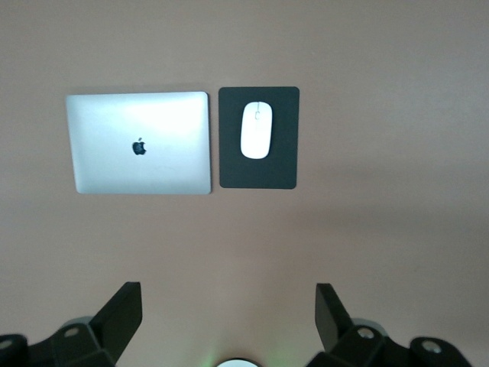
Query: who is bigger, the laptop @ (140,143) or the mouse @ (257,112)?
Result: the laptop
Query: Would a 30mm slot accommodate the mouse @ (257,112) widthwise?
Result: no
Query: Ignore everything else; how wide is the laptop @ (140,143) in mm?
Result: ~210mm
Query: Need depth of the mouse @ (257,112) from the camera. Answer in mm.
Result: ~589mm
